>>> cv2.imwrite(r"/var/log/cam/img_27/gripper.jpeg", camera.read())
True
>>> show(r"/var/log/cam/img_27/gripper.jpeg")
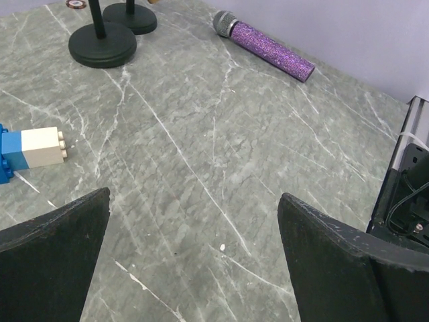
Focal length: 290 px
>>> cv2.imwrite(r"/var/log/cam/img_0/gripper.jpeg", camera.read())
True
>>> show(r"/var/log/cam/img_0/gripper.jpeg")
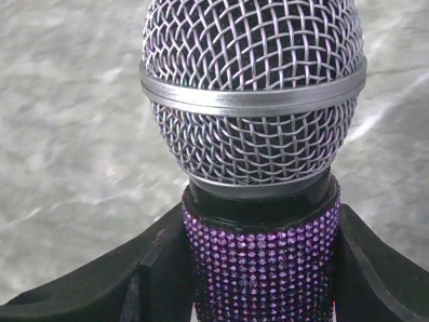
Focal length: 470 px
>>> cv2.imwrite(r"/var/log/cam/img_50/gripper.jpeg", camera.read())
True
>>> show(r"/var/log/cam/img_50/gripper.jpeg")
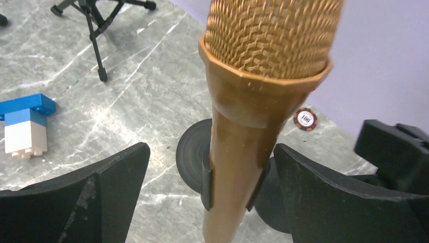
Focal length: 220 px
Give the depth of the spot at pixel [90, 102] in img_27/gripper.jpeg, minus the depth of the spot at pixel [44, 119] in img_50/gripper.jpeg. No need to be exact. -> 94 millimeters.
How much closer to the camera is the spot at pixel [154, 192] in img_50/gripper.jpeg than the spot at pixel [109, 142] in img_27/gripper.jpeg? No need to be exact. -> 72 millimeters.
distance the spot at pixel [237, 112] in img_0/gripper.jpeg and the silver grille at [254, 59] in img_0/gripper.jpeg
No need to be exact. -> 10 millimeters.
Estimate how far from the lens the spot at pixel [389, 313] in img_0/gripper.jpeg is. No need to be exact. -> 62 millimeters.
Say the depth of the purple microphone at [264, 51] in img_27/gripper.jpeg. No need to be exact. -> 587 millimeters.
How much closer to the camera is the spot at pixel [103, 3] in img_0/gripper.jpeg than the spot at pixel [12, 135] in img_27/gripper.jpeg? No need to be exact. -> 61 millimeters.
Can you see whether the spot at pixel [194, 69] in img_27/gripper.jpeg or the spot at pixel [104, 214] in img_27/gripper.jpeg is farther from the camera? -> The spot at pixel [194, 69] in img_27/gripper.jpeg.
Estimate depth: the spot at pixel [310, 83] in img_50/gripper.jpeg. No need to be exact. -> 76 millimeters.
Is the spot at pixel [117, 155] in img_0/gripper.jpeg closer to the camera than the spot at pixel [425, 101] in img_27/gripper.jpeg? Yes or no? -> Yes.
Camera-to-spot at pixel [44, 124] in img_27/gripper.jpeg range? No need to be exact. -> 379 millimeters.
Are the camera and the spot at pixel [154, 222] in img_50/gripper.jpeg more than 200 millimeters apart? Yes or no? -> Yes.
